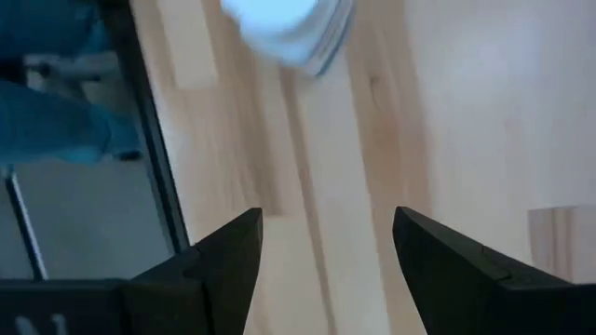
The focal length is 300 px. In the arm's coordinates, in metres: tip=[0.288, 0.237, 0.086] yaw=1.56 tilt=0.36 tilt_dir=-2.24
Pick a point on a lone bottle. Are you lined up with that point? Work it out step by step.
Lone bottle: at (279, 20)
Where the gripper would land: (360, 179)
Error right in the image ≈ -0.022 m
Error up in the image ≈ 0.072 m
Image right, in the arm's axes = (cos(yaw), sin(yaw)) = (cos(1.56), sin(1.56)) = (0.011, 1.000)
Image up, in the arm's axes = (-sin(yaw), cos(yaw)) = (-1.000, 0.011)
Move = error right × image right + error up × image up = -0.022 × (0.011, 1.000) + 0.072 × (-1.000, 0.011) = (-0.072, -0.021) m
Target = tip + move = (0.288, 0.237) + (-0.072, -0.021) = (0.216, 0.216) m
Length of the move = √((-0.072)² + (-0.021)²) = 0.075 m
Lined up (within 0.02 m)? 0.075 ≥ 0.02, so no
